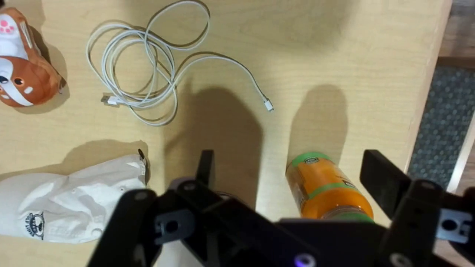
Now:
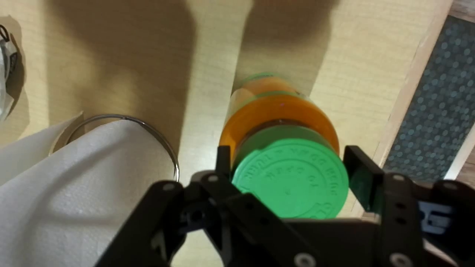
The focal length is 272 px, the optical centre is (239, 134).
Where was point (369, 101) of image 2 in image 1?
hidden
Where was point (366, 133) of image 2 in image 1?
hidden
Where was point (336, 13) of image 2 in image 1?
[353, 111]
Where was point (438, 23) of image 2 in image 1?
[420, 108]
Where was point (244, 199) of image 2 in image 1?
on the gripper
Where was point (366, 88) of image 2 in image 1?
hidden
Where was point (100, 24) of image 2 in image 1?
[199, 137]
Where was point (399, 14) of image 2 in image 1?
[393, 106]
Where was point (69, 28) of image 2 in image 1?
[179, 143]
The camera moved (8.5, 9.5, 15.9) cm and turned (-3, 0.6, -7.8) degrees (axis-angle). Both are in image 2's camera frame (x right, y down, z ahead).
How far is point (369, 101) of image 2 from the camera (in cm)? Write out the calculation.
In image 1: hidden, so can't triangulate
Depth by eye ≈ 33.0 cm
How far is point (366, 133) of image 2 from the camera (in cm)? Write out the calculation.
In image 1: hidden, so can't triangulate
Depth by eye ≈ 34.4 cm
